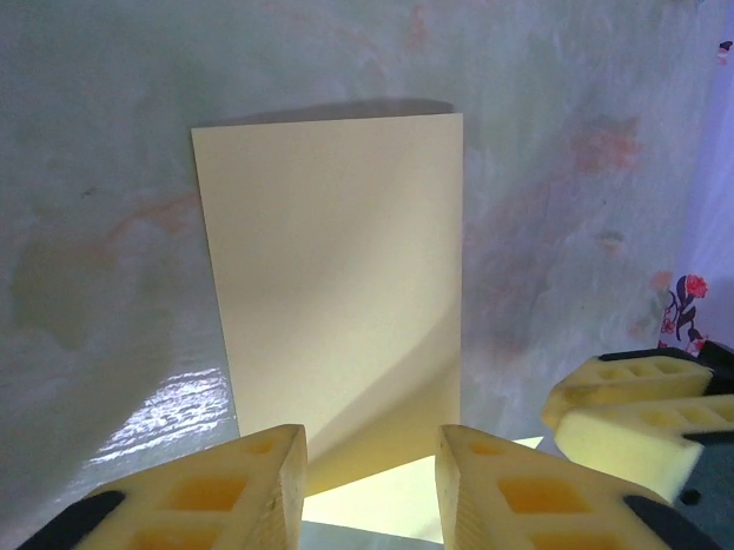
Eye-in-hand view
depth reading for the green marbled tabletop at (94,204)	3.3 inches.
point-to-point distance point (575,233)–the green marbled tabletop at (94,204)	10.4 inches.
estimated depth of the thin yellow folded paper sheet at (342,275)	5.3 inches.
